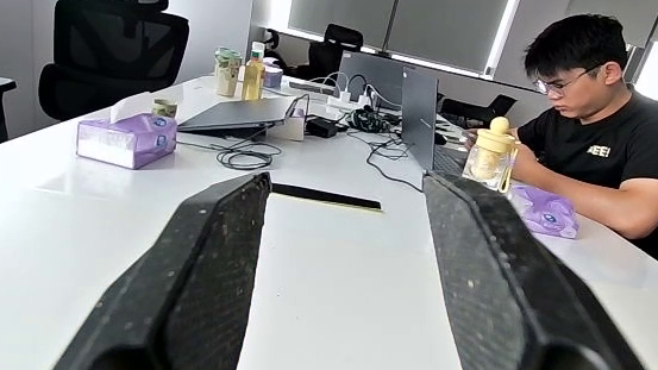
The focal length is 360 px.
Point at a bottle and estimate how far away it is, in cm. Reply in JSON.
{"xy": [495, 149], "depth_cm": 70.0}
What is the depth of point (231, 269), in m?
0.074
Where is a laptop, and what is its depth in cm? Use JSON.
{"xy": [450, 163], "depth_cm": 96.6}
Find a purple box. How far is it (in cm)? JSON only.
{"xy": [141, 139], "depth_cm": 55.9}
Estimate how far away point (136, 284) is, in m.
0.057
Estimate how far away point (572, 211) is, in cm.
69.6
